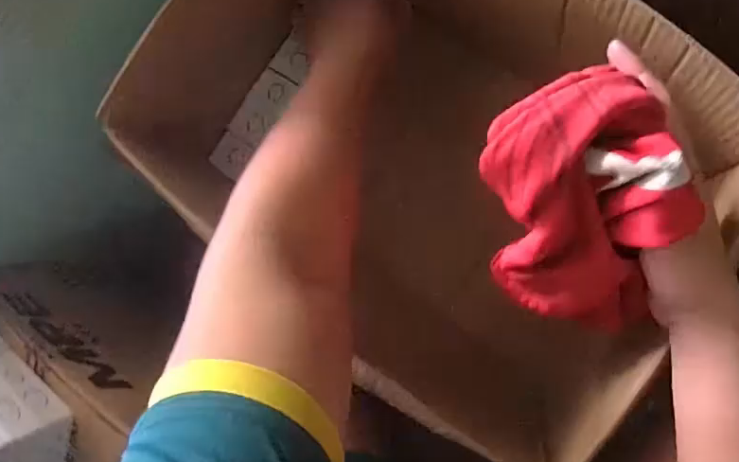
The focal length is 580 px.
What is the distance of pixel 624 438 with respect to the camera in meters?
0.441

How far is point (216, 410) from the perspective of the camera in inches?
9.01

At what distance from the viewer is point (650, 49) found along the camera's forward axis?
385mm

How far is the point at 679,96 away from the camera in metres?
0.402

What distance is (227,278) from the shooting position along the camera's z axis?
0.979 ft

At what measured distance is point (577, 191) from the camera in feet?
0.874

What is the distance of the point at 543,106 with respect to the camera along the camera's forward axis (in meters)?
0.261

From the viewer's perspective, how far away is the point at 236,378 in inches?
9.62

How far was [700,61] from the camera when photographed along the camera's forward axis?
348mm
